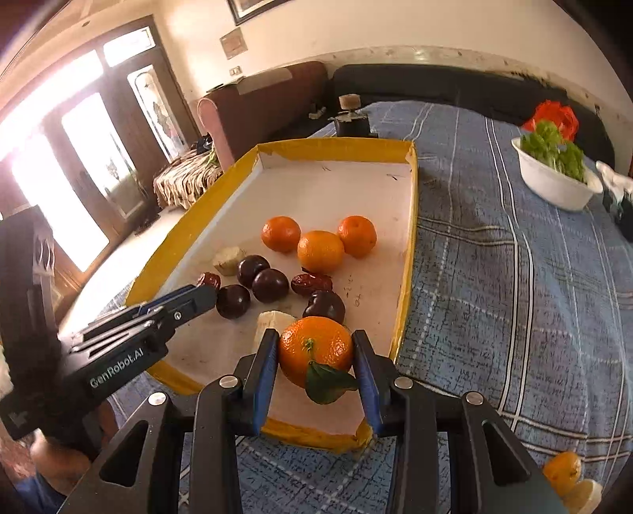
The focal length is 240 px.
How far away does the cork knob at (349, 101) sit from the point where this was shot, in m? Number only.
=> 0.316
does point (133, 247) exceed 1.2 m in distance from the camera
=> Yes
Please give distance of the cork knob at (349, 101) from the green leaf at (325, 383). (in m) Number only.
=> 0.394
What depth would a depth sensor at the camera report for the green leaf at (325, 383), in m? Number only.
=> 0.097
Is point (468, 195) nearer than 0.085 m to the camera or not?
=> No
